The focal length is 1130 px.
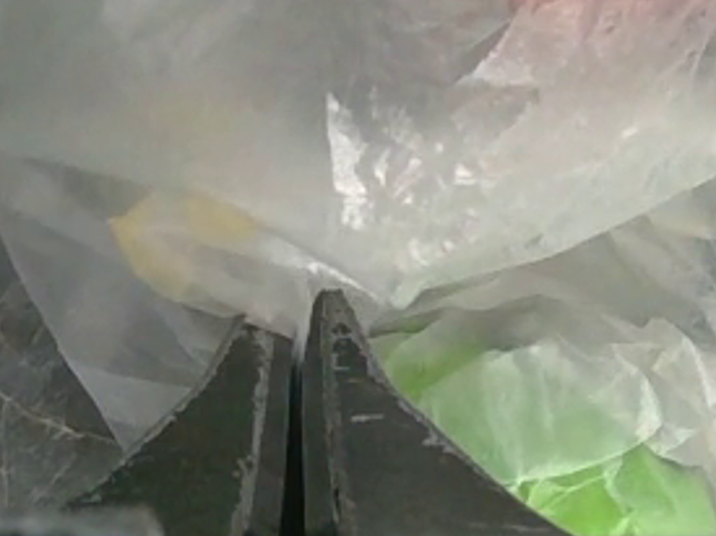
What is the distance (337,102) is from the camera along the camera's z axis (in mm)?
166

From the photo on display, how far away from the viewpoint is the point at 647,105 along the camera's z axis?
0.172 metres

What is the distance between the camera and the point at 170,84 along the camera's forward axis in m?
0.167

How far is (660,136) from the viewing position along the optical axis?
173 millimetres

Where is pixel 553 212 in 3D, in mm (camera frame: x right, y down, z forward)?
(29, -8, 167)

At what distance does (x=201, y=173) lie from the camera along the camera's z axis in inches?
6.44

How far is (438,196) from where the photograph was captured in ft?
0.532

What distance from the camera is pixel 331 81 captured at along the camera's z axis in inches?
6.58

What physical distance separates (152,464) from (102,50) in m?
0.093

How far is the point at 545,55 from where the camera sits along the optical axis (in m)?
0.170

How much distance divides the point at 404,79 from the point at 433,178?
1.6cm

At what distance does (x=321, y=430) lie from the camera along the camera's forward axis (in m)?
0.099

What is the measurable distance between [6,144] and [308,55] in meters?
0.047

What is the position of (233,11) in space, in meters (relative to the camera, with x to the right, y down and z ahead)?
(-0.019, -0.039, 0.170)

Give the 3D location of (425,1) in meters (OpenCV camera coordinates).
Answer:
(0.010, -0.041, 0.171)
